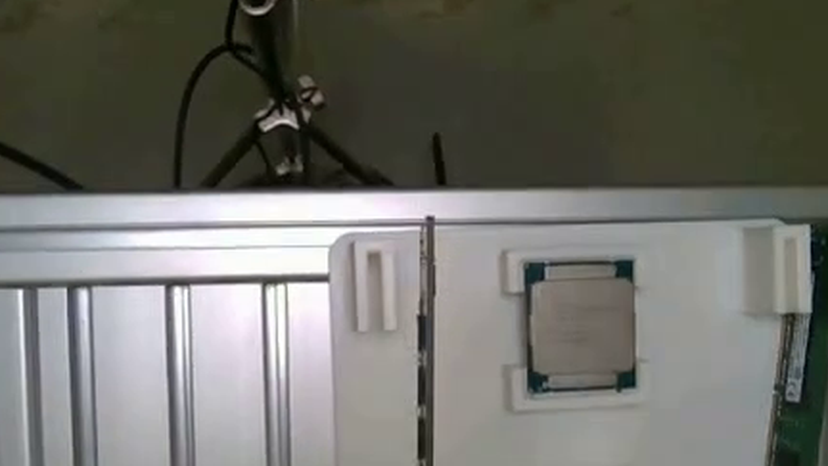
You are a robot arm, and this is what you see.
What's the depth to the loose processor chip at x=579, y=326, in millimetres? 296 mm.
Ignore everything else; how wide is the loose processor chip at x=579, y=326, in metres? My estimate is 0.04 m.
